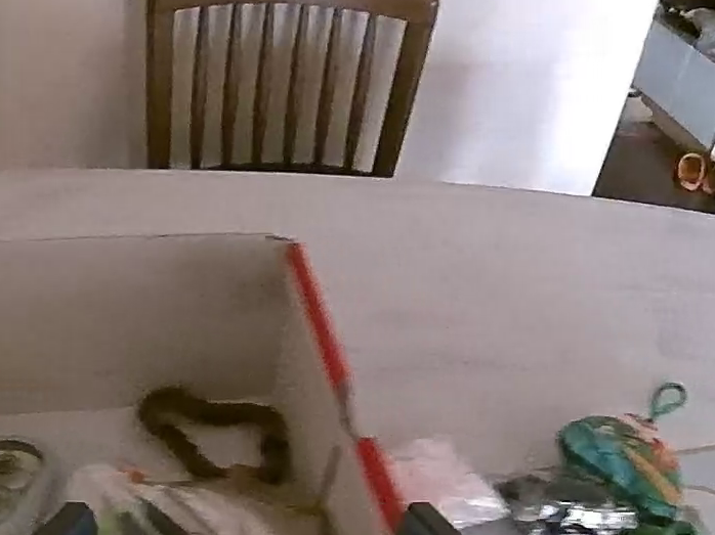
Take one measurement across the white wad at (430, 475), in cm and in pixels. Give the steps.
True size ~ 5.6 cm
Edges: (403, 446), (477, 525)
Apparent size = sqrt((477 - 403)**2 + (525 - 446)**2) = 108 px
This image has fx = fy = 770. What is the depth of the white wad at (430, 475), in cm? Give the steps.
Distance = focal length * true size / apparent size = 770 * 5.6 / 108 = 39.9 cm
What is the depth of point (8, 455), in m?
0.354
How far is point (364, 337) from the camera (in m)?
0.477
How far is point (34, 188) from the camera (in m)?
0.560
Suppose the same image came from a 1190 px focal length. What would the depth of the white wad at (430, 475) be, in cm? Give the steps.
Distance = focal length * true size / apparent size = 1190 * 5.6 / 108 = 61.7 cm
